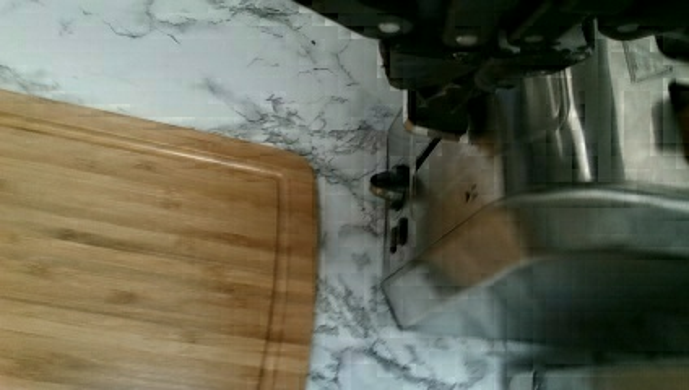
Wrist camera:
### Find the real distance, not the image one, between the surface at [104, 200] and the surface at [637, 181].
~10.9 inches

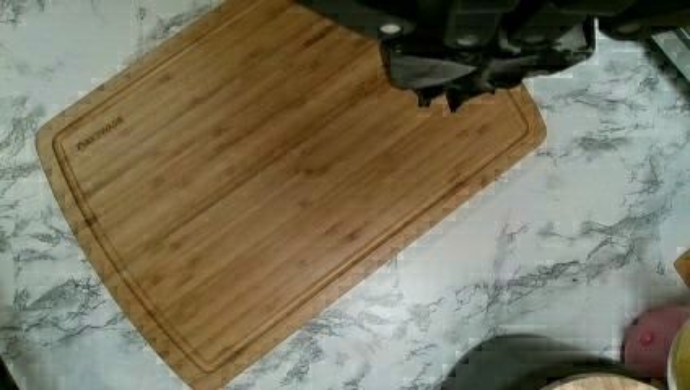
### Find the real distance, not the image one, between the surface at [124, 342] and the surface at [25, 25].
~13.0 inches

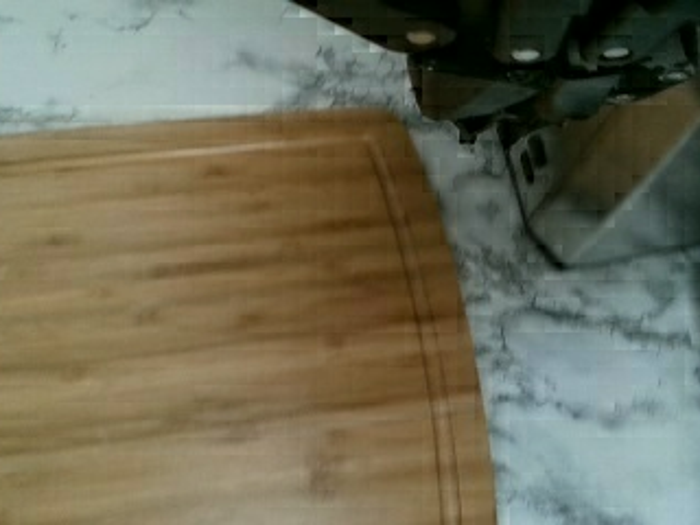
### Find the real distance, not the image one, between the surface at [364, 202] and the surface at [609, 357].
~6.0 inches

